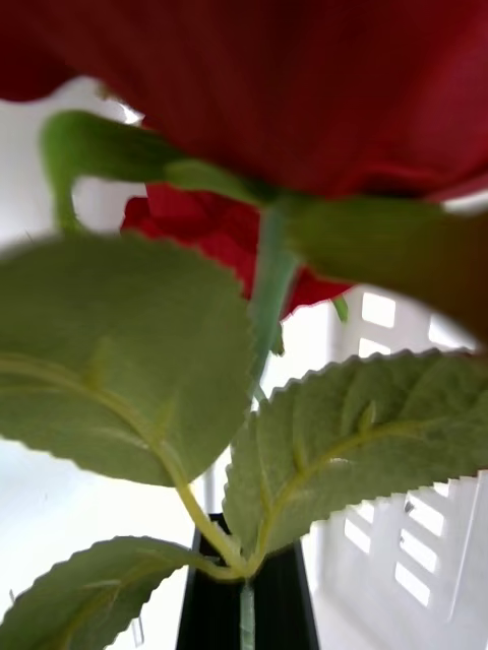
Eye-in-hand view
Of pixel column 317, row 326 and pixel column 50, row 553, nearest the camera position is pixel column 50, row 553.
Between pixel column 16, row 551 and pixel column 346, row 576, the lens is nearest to pixel column 16, row 551.
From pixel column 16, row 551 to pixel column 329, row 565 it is 201 millimetres.
